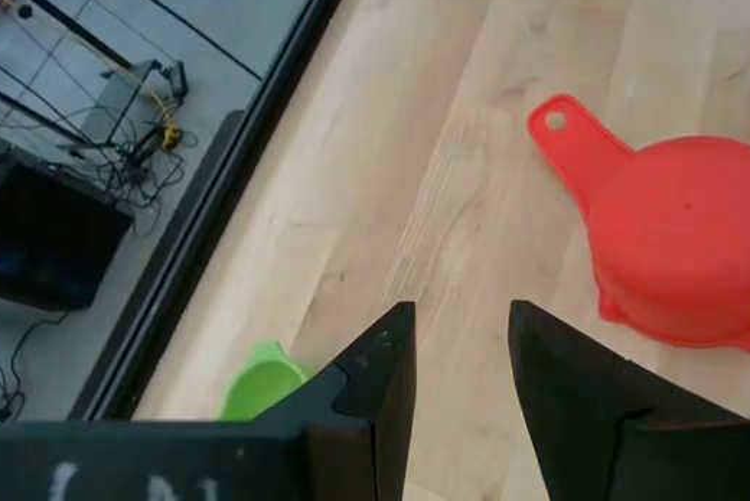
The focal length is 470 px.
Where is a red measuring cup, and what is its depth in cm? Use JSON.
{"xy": [694, 205], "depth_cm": 15.6}
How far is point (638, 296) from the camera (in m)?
0.164
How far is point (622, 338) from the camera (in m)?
0.192
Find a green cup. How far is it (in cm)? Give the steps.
Pixel: (270, 377)
Edges: (222, 408), (288, 358)
Size in the image = √((288 - 222)² + (408 - 358)²) = 83 px
True size ≈ 4.3 cm
Distance from the camera = focal length × true size / size in the image = 470 × 4.3 / 83 = 24.3 cm
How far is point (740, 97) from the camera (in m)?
0.211
